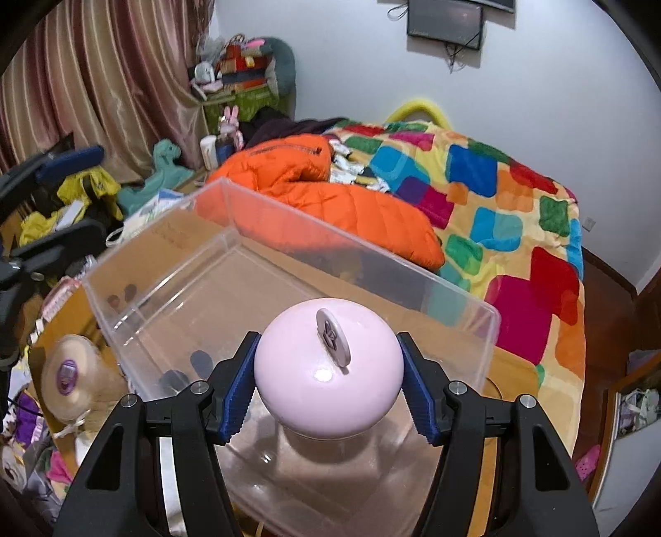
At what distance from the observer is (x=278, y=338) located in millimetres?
93

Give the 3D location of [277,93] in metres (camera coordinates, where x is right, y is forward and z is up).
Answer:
(-0.317, 1.346, 1.190)

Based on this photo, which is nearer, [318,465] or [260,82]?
[318,465]

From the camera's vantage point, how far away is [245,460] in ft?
0.436

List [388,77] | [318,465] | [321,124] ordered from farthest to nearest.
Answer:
[388,77] → [321,124] → [318,465]

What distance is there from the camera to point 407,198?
567mm

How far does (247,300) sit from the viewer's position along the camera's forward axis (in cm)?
22.0

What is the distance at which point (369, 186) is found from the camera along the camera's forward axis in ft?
1.478

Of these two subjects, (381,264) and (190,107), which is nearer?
(381,264)

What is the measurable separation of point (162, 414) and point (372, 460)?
0.137m

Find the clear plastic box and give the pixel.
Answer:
(474, 351)

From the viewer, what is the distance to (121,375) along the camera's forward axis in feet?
0.522

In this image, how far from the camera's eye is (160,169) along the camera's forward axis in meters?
1.402

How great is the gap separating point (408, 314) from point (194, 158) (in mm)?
1968

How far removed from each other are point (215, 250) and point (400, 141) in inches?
24.17

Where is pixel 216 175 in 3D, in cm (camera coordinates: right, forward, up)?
(-19.3, 40.2, 17.7)

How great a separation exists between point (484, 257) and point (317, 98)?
158.2cm

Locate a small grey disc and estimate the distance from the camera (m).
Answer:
(334,337), 0.080 m

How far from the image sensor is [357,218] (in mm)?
309

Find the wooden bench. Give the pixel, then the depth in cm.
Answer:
(512,371), 17.9 cm
